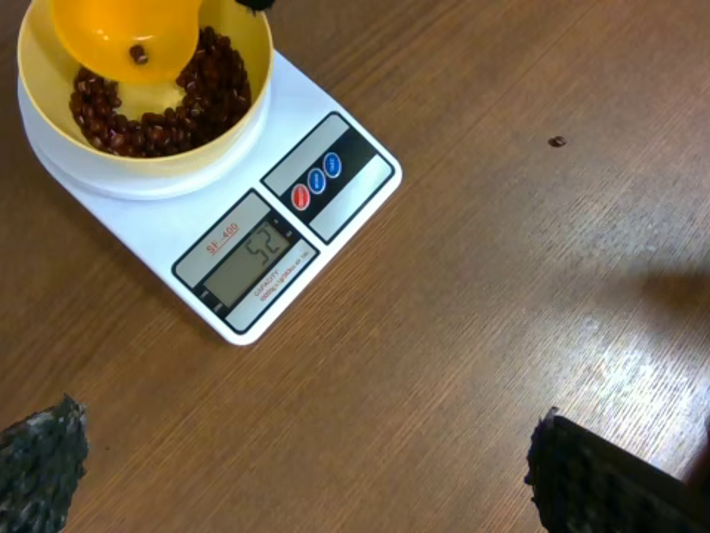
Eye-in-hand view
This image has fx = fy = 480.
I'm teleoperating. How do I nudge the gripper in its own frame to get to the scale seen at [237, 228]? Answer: left by 45 mm, down by 31 mm, forward by 190 mm
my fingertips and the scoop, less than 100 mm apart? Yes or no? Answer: no
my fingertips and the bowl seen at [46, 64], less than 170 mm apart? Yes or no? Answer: no
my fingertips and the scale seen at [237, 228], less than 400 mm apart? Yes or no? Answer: yes
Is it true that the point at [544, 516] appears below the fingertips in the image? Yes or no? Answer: yes
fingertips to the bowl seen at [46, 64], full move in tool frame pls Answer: left by 135 mm, up by 58 mm, forward by 189 mm
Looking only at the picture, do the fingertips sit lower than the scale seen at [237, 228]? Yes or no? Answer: yes
